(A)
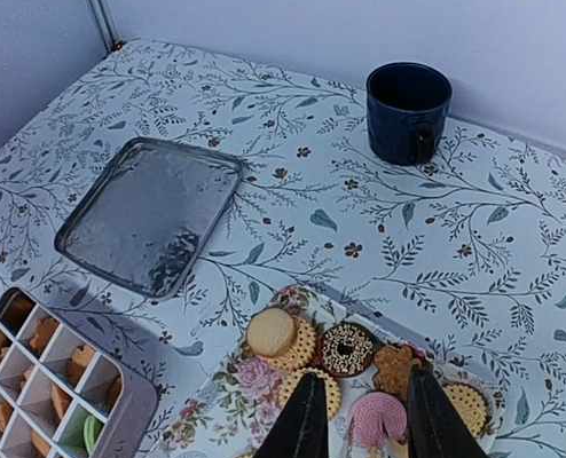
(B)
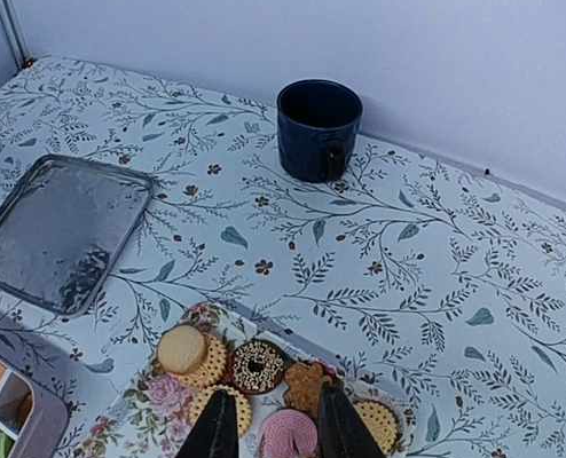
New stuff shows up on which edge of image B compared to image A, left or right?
right
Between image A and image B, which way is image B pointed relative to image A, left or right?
right
